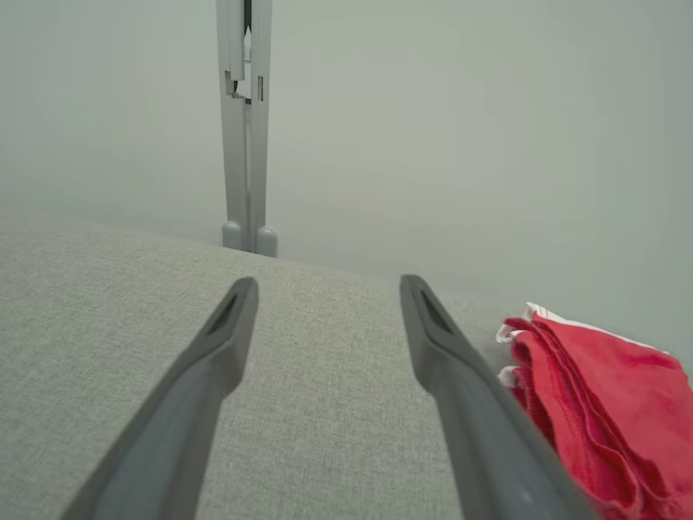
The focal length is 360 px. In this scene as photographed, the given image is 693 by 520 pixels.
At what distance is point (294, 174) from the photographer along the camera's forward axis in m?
0.609

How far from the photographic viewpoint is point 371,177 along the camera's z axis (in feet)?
1.954

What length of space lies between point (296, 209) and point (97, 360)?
1.503 ft

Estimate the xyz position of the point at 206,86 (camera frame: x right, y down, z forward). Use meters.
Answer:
(-0.223, -0.279, 0.550)

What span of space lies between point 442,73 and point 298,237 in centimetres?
35.6

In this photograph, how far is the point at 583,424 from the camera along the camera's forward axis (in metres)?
0.202

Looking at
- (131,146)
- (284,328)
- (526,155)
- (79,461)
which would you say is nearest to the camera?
(79,461)

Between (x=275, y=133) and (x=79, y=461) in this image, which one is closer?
(x=79, y=461)

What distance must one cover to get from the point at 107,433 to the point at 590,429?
264 millimetres

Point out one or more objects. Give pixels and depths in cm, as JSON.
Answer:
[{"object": "pale wall", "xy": [503, 144], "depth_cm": 54.8}, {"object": "grey metal post", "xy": [246, 130], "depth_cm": 58.4}]

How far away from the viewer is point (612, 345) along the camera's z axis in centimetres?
28.4

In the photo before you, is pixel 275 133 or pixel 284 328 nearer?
pixel 284 328

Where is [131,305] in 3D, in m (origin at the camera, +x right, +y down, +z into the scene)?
(-0.171, 0.037, 0.268)

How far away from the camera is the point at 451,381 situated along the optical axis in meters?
0.077

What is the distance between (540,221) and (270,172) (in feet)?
1.491

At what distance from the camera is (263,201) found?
25.45 inches

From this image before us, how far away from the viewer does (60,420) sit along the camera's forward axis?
185 millimetres

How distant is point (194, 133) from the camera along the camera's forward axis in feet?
1.941
